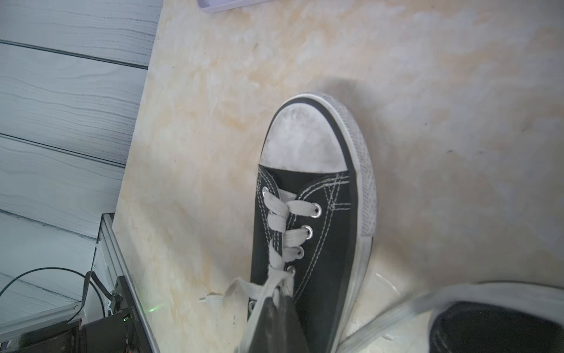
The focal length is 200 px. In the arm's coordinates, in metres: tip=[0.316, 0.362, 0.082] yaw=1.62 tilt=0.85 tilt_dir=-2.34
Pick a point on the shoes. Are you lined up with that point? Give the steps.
Shoes: pixel (317, 213)
Going straight down, the gripper lands at: (314, 280)
Error right in the picture ~ 0.004 m
Error up in the picture ~ 0.039 m
Picture right, in the arm's axes = (cos(yaw), sin(yaw)) = (cos(1.62), sin(1.62)) = (-0.049, 0.999)
Picture up, in the arm's axes = (-sin(yaw), cos(yaw)) = (-0.999, -0.049)
Move = error right * picture right + error up * picture up = 0.004 * (-0.049, 0.999) + 0.039 * (-0.999, -0.049) = (-0.039, 0.002) m
New position = tip + move = (0.316, 0.362) + (-0.039, 0.002) = (0.277, 0.364) m
Length of the move = sqrt((-0.039)**2 + 0.002**2) = 0.039 m
Lined up (within 0.02 m)? 0.039 >= 0.02, so no
